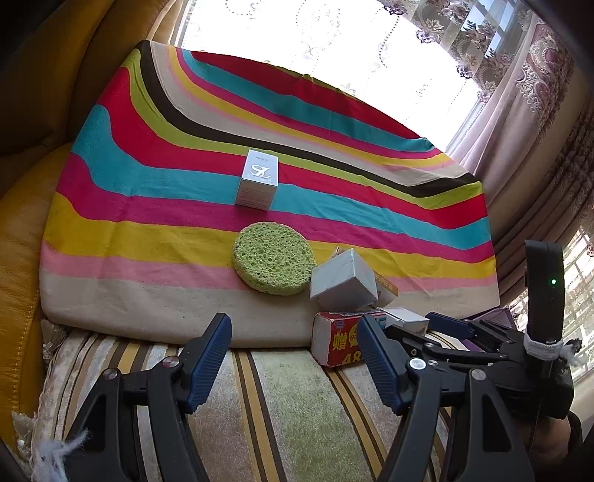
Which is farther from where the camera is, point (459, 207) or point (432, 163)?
point (432, 163)

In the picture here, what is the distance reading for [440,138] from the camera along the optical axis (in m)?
0.66

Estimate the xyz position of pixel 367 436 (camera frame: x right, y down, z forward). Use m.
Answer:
(0.048, 0.115, 0.108)

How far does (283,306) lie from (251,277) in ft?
0.12

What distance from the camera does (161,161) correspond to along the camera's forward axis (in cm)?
25.2

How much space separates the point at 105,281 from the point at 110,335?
0.04 m

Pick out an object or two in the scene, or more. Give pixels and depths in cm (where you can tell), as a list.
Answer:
- striped fabric cushion (185,178): 25.0 cm
- lace-curtained window (334,48)

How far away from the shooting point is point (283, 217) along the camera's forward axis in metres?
0.27

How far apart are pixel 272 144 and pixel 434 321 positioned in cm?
39.0

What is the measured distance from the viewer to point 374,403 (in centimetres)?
13.1

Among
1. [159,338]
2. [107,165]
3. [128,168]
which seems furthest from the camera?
[128,168]

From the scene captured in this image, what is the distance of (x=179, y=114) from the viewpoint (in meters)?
0.30

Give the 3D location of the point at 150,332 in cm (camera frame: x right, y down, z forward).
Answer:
(-10.3, 5.5, 13.6)

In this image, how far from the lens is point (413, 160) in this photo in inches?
23.91

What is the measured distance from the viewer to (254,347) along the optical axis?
0.17 metres

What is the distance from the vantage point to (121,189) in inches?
7.75

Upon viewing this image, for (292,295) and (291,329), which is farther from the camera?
(292,295)

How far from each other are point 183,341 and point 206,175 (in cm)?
20.8
